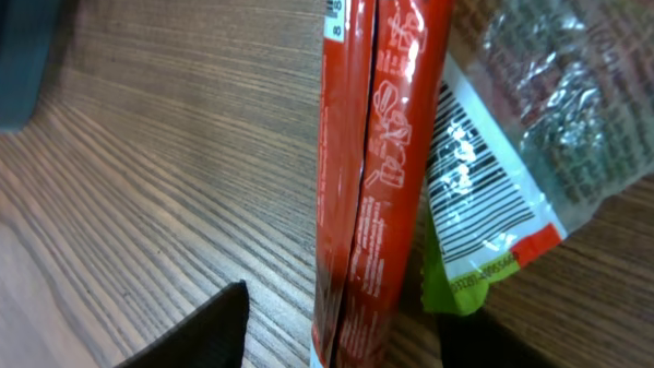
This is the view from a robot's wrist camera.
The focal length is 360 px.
jaw tip to the red-and-white packet located at column 388, row 11 distance (centimeters)	7.2
